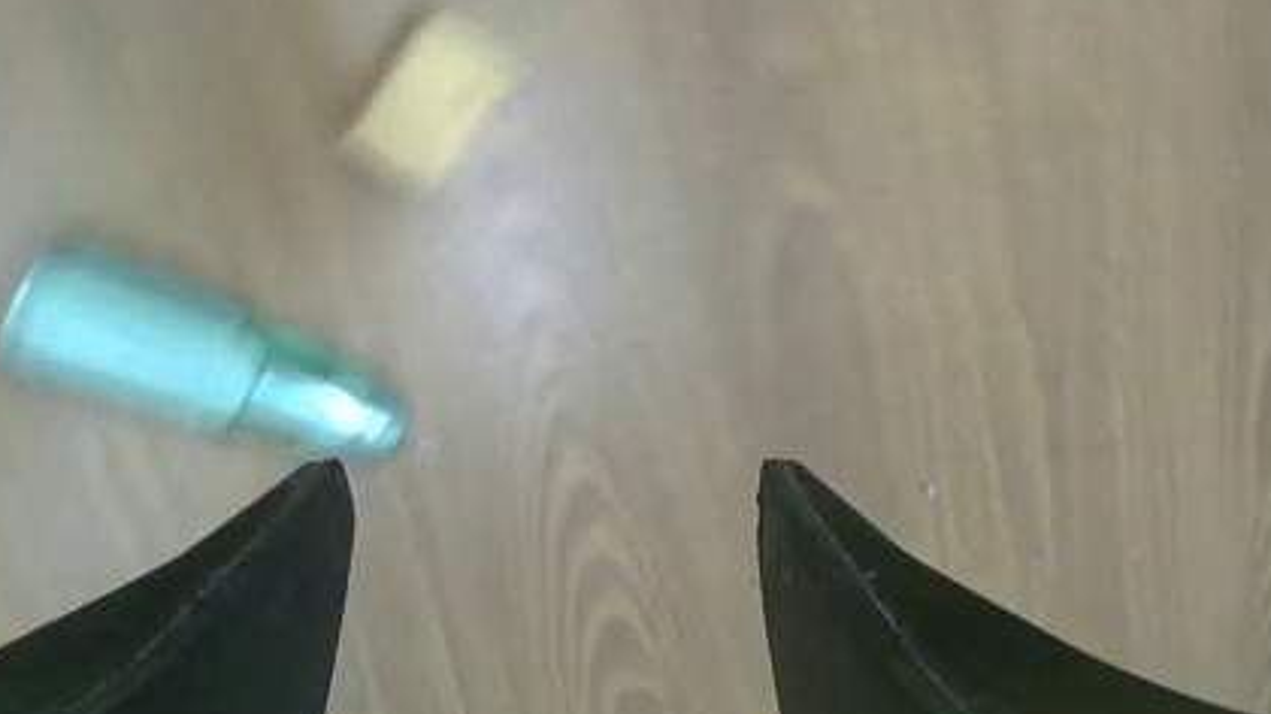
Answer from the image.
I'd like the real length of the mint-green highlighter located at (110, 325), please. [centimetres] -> 8.4 centimeters.
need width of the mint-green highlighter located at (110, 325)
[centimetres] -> 2.9 centimeters.
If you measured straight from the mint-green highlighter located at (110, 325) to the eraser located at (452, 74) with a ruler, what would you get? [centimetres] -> 8.5 centimeters.
